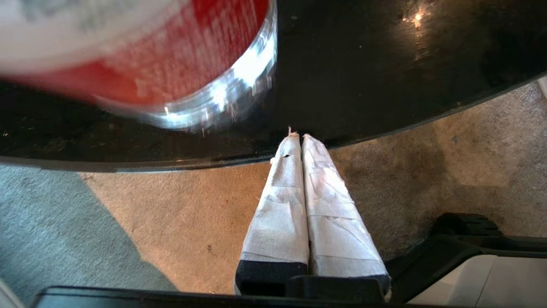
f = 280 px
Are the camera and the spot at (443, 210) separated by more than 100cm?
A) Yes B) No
B
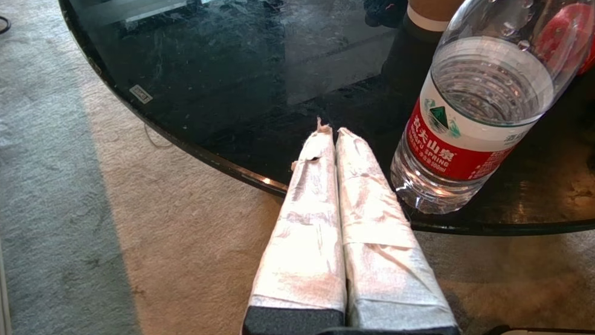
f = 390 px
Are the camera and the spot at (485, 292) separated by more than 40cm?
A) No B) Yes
B
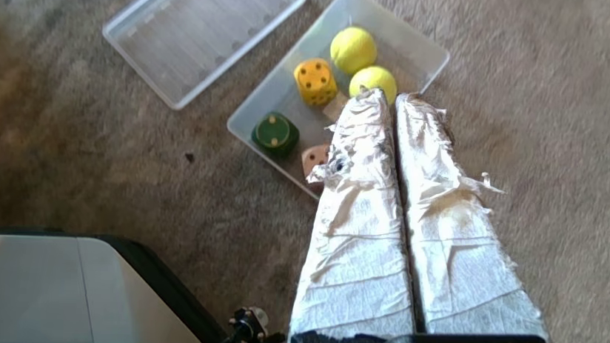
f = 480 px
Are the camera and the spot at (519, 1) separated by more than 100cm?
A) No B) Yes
A
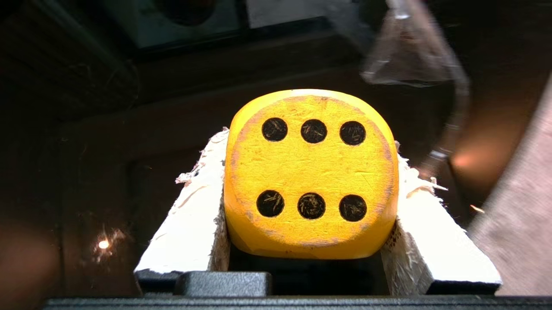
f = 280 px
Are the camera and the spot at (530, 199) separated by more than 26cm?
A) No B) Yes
B
